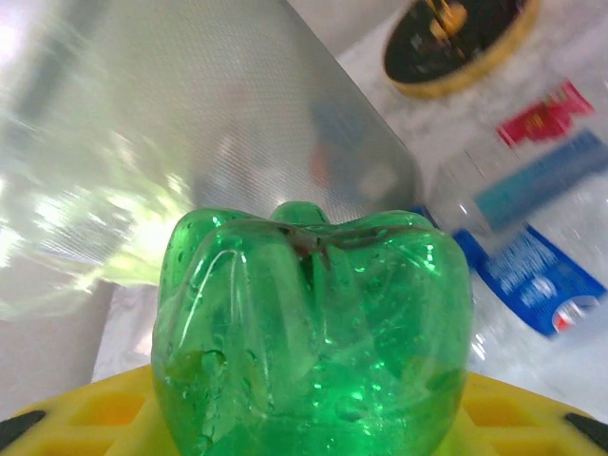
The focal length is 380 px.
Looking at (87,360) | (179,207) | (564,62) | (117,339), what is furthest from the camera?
(87,360)

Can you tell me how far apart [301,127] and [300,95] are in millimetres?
19

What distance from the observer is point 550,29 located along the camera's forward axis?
31.5cm

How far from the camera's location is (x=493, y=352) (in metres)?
0.253

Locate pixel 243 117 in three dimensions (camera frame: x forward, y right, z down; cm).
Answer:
(19.5, -3.1, -5.9)

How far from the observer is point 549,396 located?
0.733 feet

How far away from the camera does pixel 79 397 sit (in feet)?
0.224

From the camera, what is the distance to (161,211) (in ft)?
0.592

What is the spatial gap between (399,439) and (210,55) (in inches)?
6.85

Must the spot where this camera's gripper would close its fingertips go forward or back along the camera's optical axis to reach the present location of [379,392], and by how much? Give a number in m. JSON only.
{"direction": "back", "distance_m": 0.033}

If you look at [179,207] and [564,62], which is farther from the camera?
[564,62]

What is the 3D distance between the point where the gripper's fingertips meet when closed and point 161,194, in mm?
117

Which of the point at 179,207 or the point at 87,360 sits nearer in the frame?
the point at 179,207

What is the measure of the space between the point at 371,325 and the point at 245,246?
0.98 inches

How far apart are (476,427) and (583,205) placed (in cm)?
25.3

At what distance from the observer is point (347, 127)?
0.842ft

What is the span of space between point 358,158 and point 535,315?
147 mm

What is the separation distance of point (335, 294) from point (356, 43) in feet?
1.732

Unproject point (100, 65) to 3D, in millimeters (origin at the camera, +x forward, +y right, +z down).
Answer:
(138, -76, -62)

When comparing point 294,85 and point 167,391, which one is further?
point 294,85

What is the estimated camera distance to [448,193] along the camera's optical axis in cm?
27.5

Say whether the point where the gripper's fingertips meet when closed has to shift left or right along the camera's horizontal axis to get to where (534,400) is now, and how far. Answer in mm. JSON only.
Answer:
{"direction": "right", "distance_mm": 42}

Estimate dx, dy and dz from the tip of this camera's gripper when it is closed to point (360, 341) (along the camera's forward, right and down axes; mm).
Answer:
(-32, 9, -18)

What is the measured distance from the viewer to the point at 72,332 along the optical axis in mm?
771

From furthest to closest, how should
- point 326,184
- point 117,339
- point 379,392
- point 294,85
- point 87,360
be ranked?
1. point 87,360
2. point 117,339
3. point 326,184
4. point 294,85
5. point 379,392

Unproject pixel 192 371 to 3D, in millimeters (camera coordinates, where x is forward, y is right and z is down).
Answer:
(65, -19, 25)

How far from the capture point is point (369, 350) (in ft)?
0.201
